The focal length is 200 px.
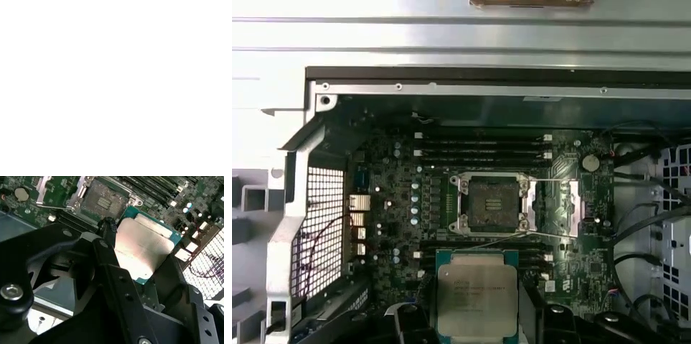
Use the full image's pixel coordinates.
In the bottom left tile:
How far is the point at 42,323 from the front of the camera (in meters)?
0.454

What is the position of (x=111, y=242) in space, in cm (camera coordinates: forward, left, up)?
(12.8, 0.0, 1.1)

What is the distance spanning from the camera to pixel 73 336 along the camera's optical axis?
2.55 inches

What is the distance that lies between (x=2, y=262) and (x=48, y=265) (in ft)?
0.102

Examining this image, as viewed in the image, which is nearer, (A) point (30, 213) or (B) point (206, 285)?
(B) point (206, 285)

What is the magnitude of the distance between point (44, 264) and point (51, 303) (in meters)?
0.141

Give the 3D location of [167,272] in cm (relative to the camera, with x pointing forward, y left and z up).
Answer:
(14.6, -4.1, -0.9)

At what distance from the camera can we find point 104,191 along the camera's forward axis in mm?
306

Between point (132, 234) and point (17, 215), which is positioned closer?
point (132, 234)

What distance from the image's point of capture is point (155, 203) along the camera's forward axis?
311 millimetres

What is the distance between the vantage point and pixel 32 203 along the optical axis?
1.068 ft

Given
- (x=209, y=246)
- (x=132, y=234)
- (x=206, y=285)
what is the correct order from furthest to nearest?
(x=209, y=246)
(x=206, y=285)
(x=132, y=234)

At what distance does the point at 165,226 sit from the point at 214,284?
14.3 cm

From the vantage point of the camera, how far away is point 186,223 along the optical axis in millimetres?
324

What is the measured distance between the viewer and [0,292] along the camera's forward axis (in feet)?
0.211

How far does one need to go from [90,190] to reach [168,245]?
0.195m

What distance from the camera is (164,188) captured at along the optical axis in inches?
11.64
